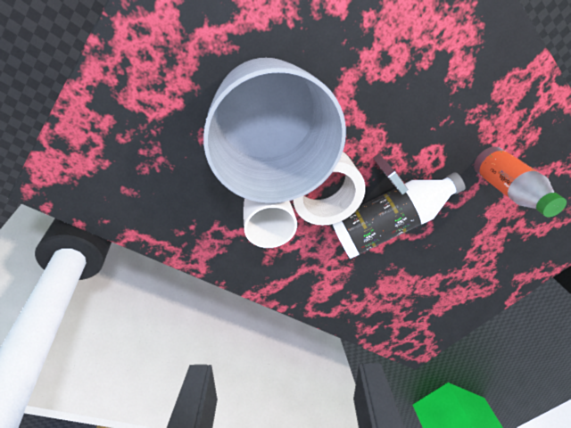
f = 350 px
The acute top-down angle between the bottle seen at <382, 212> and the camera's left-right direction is 27 degrees.
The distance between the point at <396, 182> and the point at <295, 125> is 15.8 centimetres.
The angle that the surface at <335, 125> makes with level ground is 86 degrees.
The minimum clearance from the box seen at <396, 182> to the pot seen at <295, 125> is 10.2 centimetres.
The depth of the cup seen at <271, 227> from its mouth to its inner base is 9.0 centimetres.
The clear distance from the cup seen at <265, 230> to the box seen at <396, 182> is 13.7 centimetres.
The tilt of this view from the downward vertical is 36 degrees.
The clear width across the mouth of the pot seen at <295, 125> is 14.3 centimetres.
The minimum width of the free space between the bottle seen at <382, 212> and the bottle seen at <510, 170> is 4.2 centimetres.
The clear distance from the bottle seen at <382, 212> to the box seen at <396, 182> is 1.5 centimetres.
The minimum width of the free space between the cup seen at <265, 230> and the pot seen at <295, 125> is 0.8 centimetres.
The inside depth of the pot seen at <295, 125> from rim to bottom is 9.4 centimetres.
